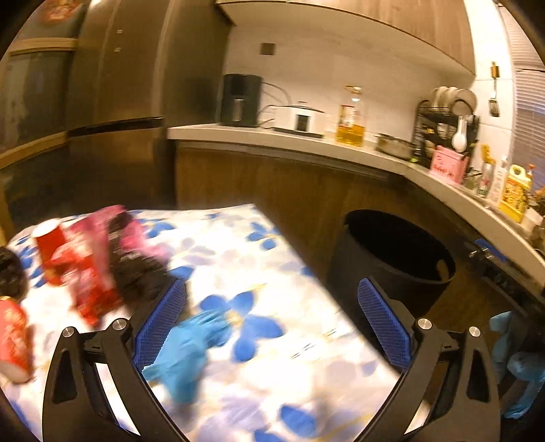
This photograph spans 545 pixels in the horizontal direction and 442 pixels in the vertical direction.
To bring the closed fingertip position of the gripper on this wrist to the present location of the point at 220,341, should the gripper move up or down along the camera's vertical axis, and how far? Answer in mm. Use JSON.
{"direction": "down", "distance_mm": 87}

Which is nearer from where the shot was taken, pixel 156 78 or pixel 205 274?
pixel 205 274

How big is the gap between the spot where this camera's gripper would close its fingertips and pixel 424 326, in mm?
94

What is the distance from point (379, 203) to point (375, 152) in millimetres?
287

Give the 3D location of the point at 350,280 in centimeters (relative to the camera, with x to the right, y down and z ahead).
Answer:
(11.1, 8.2, 27.2)

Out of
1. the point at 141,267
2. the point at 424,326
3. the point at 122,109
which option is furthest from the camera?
the point at 122,109

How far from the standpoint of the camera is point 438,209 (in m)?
0.488

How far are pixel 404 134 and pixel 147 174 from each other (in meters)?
1.481

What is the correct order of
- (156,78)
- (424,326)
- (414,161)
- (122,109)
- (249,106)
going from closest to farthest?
(424,326) < (156,78) < (122,109) < (249,106) < (414,161)

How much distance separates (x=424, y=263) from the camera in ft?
1.100

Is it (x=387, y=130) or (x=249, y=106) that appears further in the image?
(x=387, y=130)

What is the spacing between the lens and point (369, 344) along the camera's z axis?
205 mm

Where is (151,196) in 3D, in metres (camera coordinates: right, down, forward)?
(-0.486, -0.108, 0.754)

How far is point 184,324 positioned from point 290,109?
3.149 ft

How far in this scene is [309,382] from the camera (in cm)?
15.5

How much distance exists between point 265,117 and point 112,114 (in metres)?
0.829

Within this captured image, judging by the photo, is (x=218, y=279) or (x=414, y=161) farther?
(x=414, y=161)

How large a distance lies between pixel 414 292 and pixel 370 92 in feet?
4.267

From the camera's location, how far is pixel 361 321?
258 mm

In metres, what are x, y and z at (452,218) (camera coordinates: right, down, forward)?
(0.501, -0.012, 0.421)

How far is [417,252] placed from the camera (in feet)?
1.169

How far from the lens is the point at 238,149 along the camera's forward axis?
2.507 feet

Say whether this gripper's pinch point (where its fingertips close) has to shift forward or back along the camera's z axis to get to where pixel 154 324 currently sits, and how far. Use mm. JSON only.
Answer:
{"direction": "back", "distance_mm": 60}

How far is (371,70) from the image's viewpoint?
3.139 feet

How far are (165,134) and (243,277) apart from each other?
721mm

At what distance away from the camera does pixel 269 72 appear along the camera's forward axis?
1.048m

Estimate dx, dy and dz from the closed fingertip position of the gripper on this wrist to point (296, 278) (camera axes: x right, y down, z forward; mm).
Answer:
(38, 50, 177)
